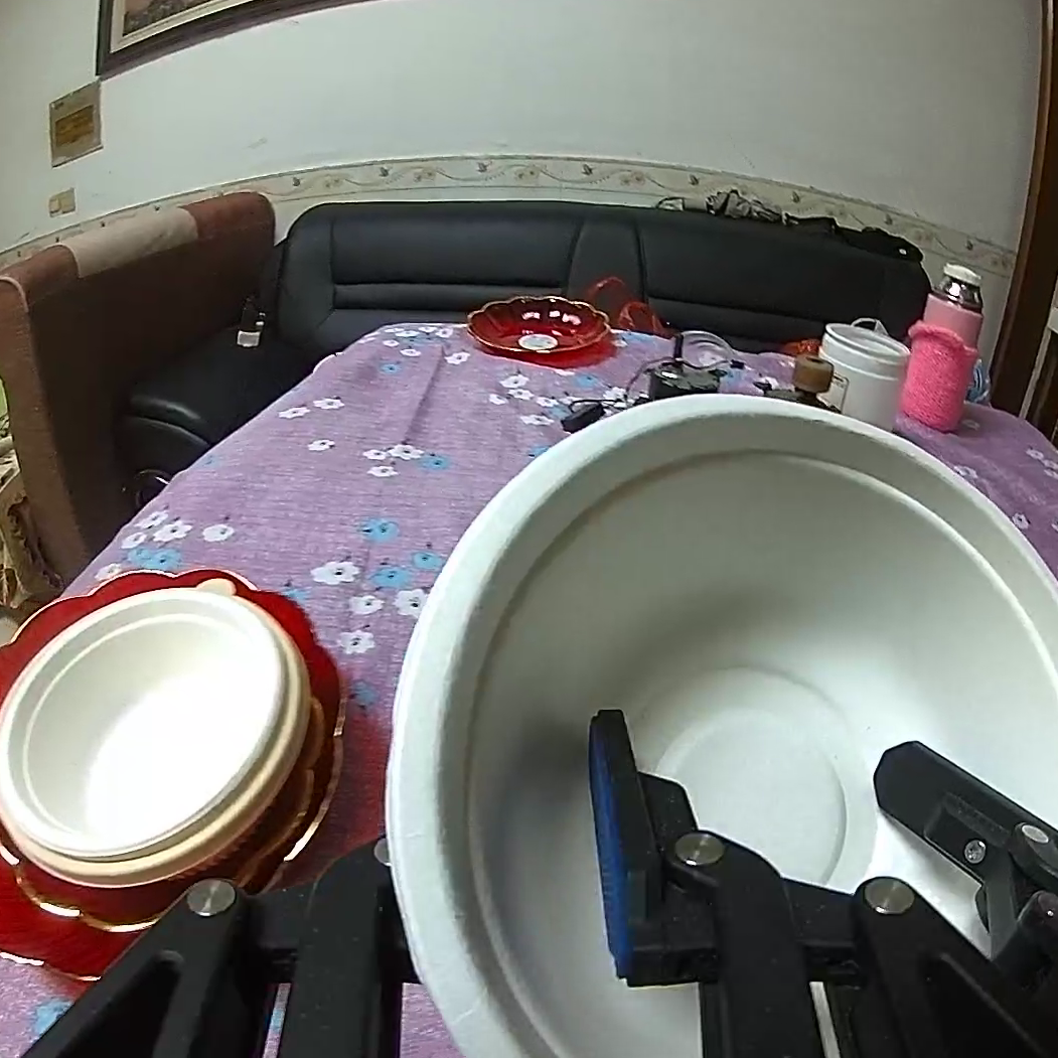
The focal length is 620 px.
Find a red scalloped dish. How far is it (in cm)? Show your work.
Pixel: (541, 325)
Endpoints: (469, 332), (612, 332)
Apparent size = 612 - 469 = 143 px
Physical size ≈ 16.5 cm
Depth = focal length × physical size / apparent size = 620 × 16.5 / 143 = 71.5 cm
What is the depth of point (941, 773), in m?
0.11
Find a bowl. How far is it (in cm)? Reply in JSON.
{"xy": [766, 633], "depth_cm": 14.6}
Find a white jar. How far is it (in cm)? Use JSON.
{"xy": [861, 371], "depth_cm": 45.8}
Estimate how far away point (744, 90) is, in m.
1.27
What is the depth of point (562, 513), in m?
0.10
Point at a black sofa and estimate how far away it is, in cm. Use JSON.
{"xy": [556, 262], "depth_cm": 140.3}
